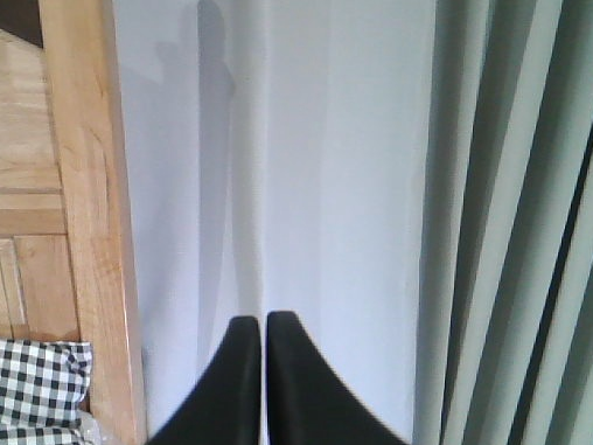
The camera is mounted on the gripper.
Judging from the image, how far is the bed post located at x=89, y=187 from point x=511, y=425? In mm, please. 860 mm.
How far is the bed post located at x=89, y=187 from where the picture was taken? In mm, please. 639 mm.
need distance point x=431, y=432 to point x=285, y=381
In mm, please. 1053 mm.
Check if point x=242, y=127 is closer to camera than point x=431, y=432. Yep.
Point x=562, y=119 — depth? In mm, please. 875 mm.
Taking 2200 mm as the threshold, is point x=446, y=186 beyond it from the camera? Nope.
Order point x=285, y=381 and point x=511, y=425 by distance to the camera: which is closest? Point x=285, y=381.
Point x=516, y=409: less than 1700 mm from camera? Yep.
